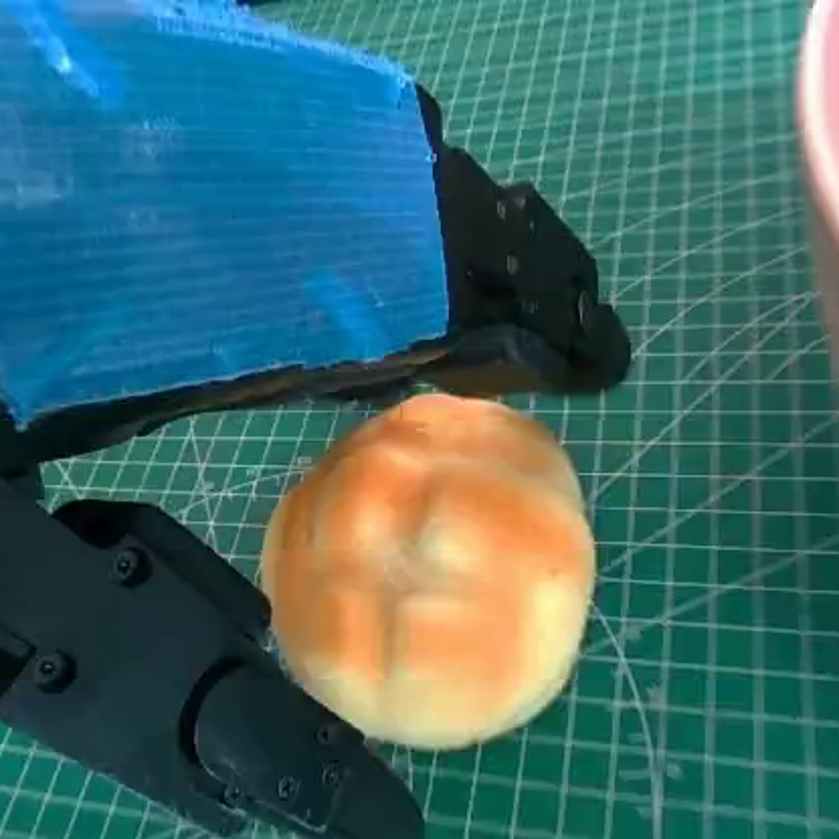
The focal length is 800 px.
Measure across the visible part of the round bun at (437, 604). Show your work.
True size: about 7.3 cm
Endpoints: (389, 410), (473, 745)
Apparent size = sqrt((473 - 389)^2 + (745 - 410)^2) = 345 px
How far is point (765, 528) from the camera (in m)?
0.18
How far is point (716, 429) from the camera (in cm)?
20.0
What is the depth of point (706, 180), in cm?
24.6
